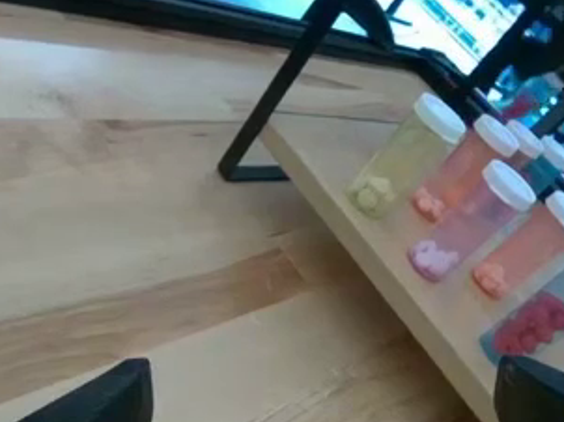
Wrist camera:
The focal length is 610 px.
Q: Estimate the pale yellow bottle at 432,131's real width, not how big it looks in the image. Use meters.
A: That'd be about 0.024 m.
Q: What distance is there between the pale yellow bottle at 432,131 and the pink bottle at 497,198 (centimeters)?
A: Best guess: 4.2 cm.
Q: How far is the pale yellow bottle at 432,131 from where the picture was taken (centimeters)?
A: I'd say 27.7 cm.
